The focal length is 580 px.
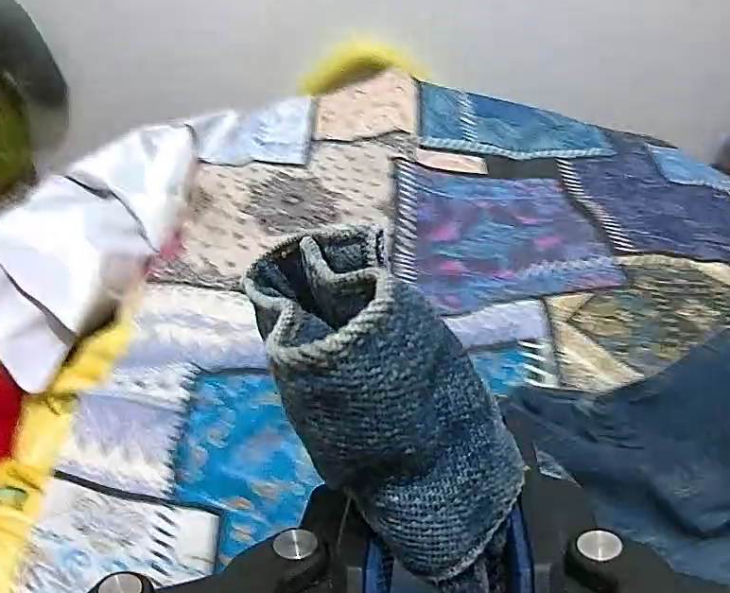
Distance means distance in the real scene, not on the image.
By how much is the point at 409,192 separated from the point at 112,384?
369 mm

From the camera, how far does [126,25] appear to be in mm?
1329

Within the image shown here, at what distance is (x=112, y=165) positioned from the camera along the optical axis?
0.705 m

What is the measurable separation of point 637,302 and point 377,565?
38.7 cm

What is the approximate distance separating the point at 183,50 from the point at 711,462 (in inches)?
58.23

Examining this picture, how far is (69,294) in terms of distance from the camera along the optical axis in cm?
51.5

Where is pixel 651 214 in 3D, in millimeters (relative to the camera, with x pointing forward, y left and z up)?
(545, -295, 86)

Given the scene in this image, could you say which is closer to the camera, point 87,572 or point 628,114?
point 87,572

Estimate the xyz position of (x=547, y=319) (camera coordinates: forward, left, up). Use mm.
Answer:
(407, -131, -17)

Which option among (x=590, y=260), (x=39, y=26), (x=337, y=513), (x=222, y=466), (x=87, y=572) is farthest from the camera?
(x=39, y=26)

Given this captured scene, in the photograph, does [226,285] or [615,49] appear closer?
[226,285]

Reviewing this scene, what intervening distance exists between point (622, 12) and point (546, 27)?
21.4 cm

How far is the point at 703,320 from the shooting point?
385mm

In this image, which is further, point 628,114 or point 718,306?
point 628,114

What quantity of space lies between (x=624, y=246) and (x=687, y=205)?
0.521 feet

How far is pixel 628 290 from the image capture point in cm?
41.7

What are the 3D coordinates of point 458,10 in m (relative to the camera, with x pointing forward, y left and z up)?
(1.307, -0.213, 0.709)

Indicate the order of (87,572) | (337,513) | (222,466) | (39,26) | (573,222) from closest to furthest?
(337,513), (87,572), (222,466), (573,222), (39,26)

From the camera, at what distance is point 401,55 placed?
1383 mm

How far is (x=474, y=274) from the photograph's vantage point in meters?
0.491

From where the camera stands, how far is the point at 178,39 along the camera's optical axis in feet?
4.458

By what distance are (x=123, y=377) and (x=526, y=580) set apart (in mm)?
400

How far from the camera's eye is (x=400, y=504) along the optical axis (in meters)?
0.076
